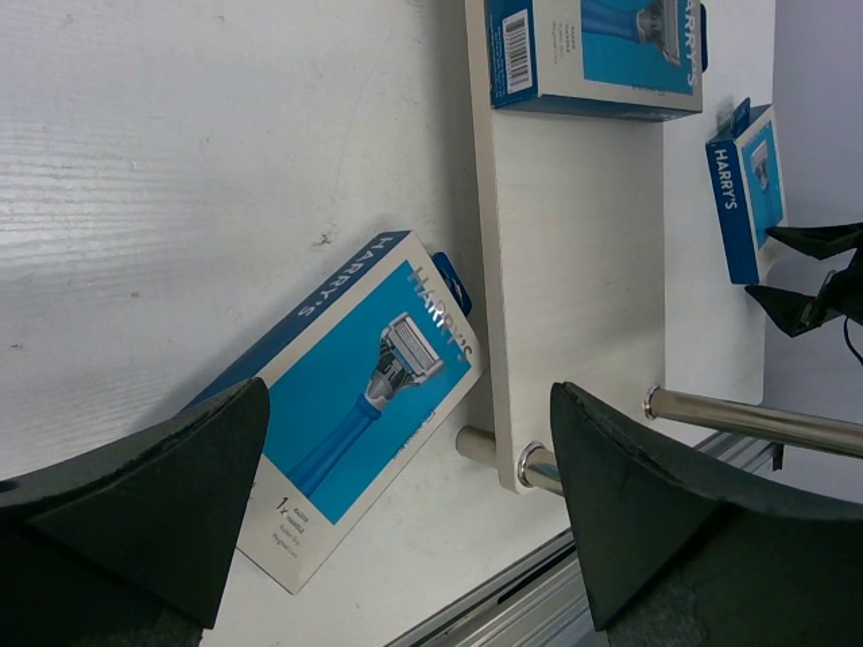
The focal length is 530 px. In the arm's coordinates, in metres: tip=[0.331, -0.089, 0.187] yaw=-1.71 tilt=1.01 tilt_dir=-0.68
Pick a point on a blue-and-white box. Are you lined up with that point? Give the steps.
Blue-and-white box: pixel (372, 360)
Going straight down, the gripper lands at: (221, 342)
Gap right in the image ≈ 0.074 m
Gap up in the image ≈ -0.012 m
Image right, in the arm's axes = (cos(yaw), sin(yaw)) = (cos(-1.71), sin(-1.71)) = (-0.139, -0.990)
Image up, in the arm's axes = (-sin(yaw), cos(yaw)) = (0.990, -0.139)
Move = gap right * image right + gap up * image up = 0.074 * (-0.139, -0.990) + (-0.012) * (0.990, -0.139) = (-0.022, -0.072) m
Goal = tip + move = (0.331, -0.089) + (-0.022, -0.072) = (0.309, -0.161) m
Length of the move = sqrt((-0.022)^2 + (-0.072)^2) = 0.075 m
Lined up (within 0.02 m)? 0.075 >= 0.02, so no
